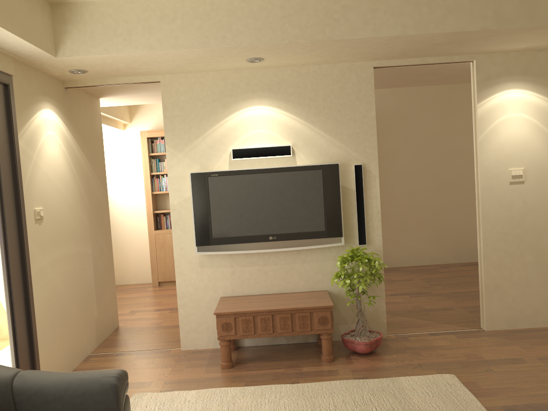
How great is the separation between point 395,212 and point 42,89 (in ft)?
18.1

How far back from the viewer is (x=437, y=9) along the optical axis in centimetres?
358

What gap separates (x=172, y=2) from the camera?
11.7 ft

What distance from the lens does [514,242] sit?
176 inches

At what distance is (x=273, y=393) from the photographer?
11.5 ft

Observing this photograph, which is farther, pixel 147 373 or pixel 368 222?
pixel 368 222

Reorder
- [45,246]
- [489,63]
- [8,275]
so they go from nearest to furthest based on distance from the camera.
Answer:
[8,275] → [45,246] → [489,63]

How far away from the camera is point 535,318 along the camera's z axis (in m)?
4.52

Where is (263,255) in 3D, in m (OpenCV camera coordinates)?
(-0.10, 0.47, 4.48)

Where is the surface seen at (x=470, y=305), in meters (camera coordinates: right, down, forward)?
(2.22, 1.14, 5.37)

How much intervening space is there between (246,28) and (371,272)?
7.75 ft

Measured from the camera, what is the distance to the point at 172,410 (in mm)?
3347

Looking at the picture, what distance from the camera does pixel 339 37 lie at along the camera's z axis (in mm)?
3594

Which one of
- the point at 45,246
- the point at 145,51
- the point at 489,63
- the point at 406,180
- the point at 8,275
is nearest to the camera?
the point at 8,275

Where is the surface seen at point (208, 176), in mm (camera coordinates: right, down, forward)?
(-597, -261, 4322)

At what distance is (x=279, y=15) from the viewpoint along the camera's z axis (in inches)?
141

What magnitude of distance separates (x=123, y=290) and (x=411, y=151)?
16.6 ft

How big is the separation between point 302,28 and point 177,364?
3002mm

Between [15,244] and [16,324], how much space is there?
567mm

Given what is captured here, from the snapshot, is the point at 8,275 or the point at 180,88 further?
the point at 180,88

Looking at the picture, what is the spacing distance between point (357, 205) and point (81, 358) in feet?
9.60

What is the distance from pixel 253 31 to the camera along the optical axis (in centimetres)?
359

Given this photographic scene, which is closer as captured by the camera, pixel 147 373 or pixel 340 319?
pixel 147 373
